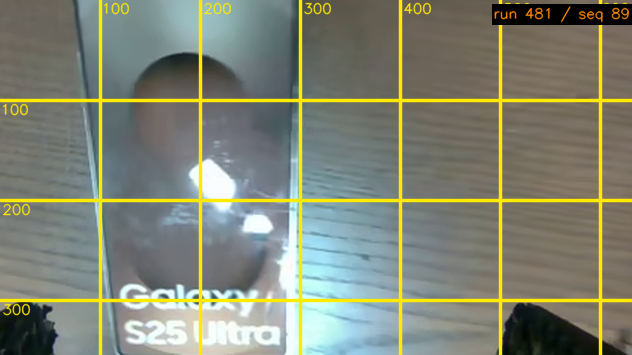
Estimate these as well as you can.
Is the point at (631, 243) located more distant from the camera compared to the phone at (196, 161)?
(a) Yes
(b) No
(a) Yes
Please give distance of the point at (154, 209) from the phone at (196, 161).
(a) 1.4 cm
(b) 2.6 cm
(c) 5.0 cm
(b) 2.6 cm
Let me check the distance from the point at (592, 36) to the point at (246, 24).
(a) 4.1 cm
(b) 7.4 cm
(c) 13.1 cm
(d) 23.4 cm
(c) 13.1 cm
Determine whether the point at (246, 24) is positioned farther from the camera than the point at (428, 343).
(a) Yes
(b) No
(b) No
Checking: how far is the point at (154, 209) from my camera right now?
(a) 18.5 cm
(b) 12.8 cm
(a) 18.5 cm
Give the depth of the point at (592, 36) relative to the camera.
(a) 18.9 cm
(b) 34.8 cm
(a) 18.9 cm
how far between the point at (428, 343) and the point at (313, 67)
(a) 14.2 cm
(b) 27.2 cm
(a) 14.2 cm
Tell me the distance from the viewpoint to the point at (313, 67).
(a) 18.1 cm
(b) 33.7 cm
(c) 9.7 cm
(a) 18.1 cm
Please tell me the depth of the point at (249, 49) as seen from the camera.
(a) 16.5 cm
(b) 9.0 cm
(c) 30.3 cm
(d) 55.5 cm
(a) 16.5 cm
